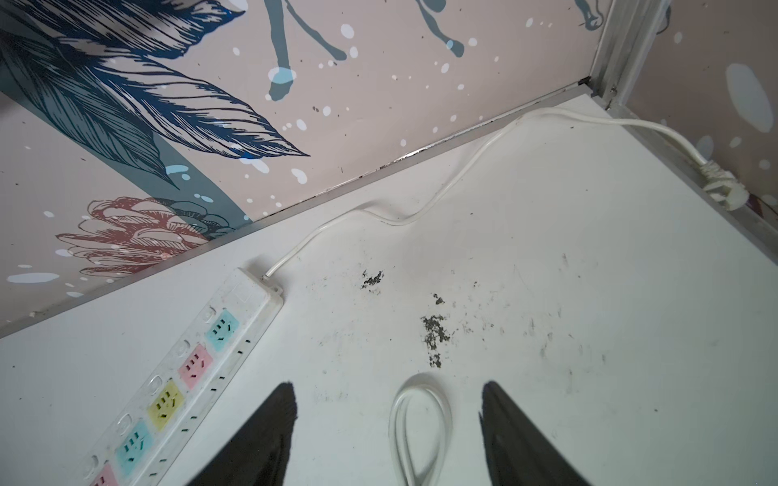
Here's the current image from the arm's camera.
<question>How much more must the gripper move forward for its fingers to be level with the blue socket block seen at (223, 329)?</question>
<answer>Roughly 7.0 in.</answer>
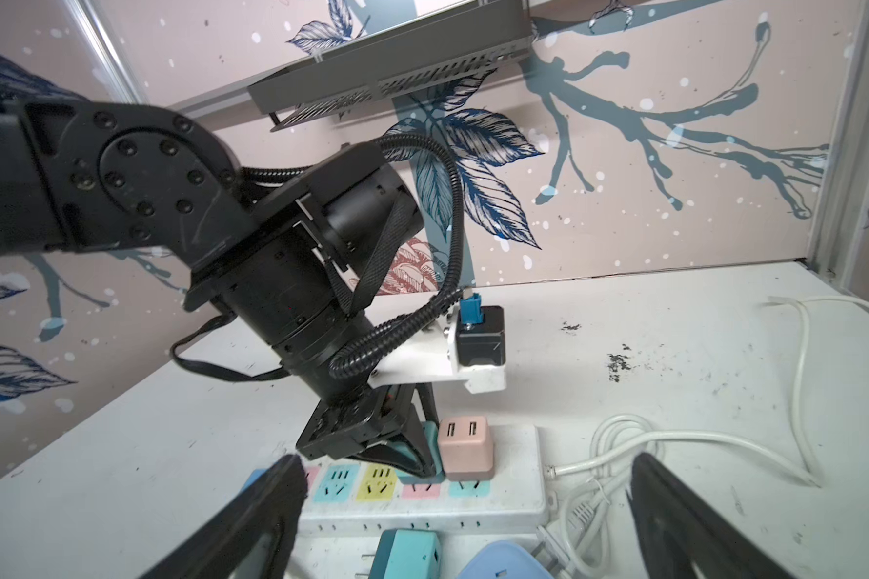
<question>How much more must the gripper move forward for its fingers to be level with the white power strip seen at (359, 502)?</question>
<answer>Roughly 4.3 in.</answer>
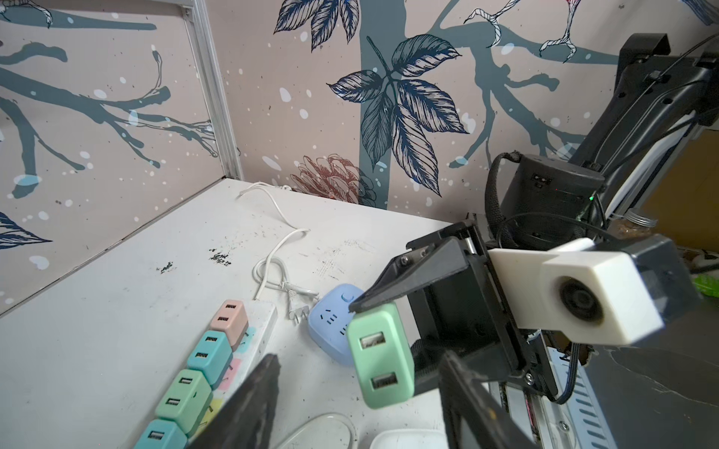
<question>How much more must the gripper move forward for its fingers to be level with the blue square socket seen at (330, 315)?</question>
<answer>Roughly 8.3 in.</answer>
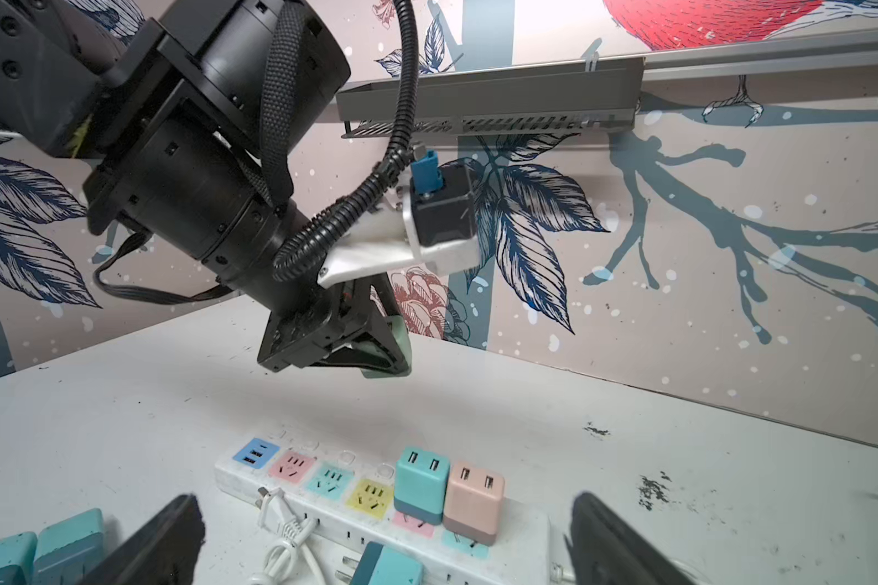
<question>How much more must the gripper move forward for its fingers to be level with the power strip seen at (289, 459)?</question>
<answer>Roughly 7.8 in.</answer>
